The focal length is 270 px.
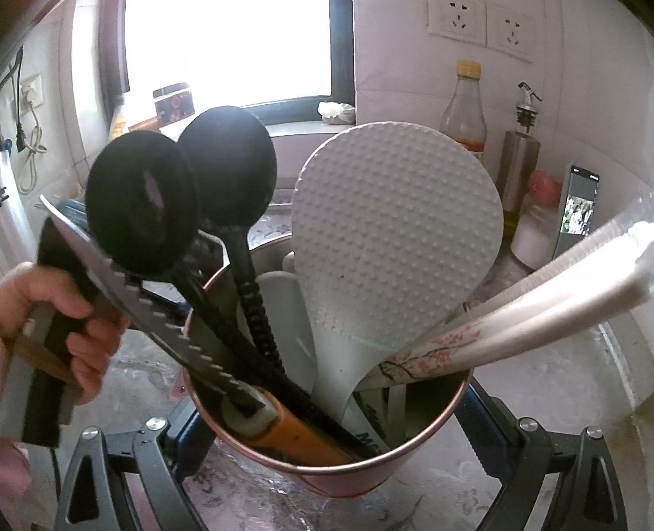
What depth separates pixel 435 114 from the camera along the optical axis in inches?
13.11

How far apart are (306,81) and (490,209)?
1.752ft

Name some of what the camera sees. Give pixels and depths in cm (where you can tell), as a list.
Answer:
- white rice paddle (392, 227): 8.0 cm
- phone (577, 206)
- oil bottle (466, 110): 27.4 cm
- serrated knife (160, 323): 5.0 cm
- pink metal utensil cup (335, 472): 5.0 cm
- steel dispenser (521, 158): 29.1 cm

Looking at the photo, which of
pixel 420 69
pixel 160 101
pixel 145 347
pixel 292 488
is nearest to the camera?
pixel 292 488

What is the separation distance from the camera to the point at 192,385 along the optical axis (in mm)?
66

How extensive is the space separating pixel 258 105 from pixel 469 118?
38.4 centimetres

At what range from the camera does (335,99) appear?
427mm

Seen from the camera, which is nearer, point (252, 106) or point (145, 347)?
point (145, 347)

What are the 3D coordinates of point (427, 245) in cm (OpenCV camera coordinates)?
(3.0, -0.6, 7.8)

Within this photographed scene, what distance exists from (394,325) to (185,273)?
0.07m

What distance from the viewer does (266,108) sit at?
0.46 m

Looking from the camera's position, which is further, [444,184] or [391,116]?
[391,116]

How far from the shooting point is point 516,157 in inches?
11.66

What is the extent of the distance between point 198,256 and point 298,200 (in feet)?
0.36

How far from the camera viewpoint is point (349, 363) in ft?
0.30

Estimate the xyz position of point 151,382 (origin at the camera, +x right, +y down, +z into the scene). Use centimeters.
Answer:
(-17.3, 10.8, 20.4)

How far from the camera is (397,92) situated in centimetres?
32.4

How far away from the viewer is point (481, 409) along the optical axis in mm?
79
